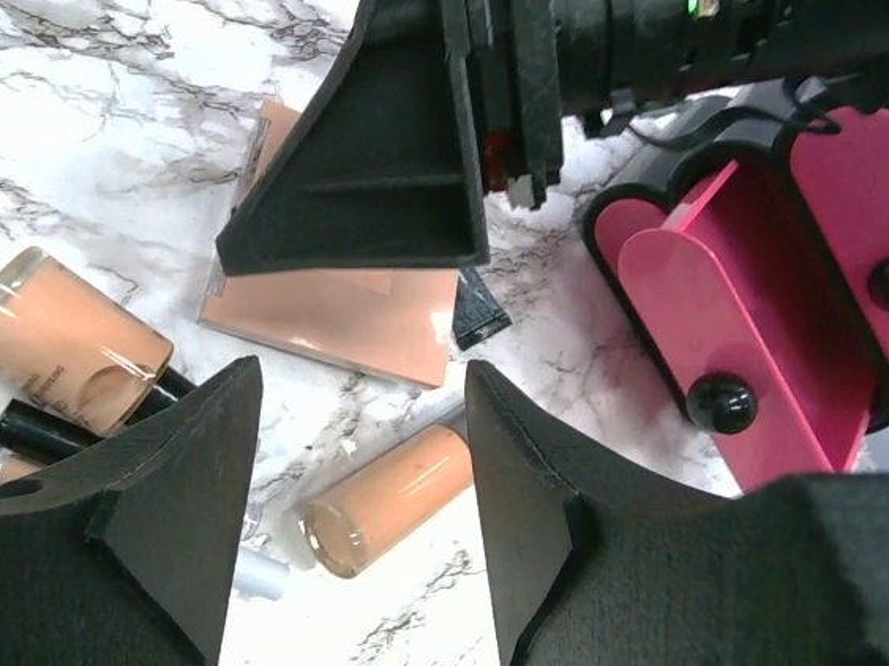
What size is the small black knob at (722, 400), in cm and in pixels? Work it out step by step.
Real span ≈ 2.8 cm
Opposite edges: (722, 373), (722, 433)
Span in the image = 433 − 373 = 60 px
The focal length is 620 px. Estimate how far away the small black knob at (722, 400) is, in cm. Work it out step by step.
Depth = focal length × real span ÷ span in the image = 620 × 2.8 ÷ 60 = 28.9 cm
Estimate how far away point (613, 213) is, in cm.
38.5
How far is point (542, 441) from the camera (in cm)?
9.3
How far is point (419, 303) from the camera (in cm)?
27.2
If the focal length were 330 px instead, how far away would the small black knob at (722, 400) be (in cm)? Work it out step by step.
Depth = focal length × real span ÷ span in the image = 330 × 2.8 ÷ 60 = 15.4 cm
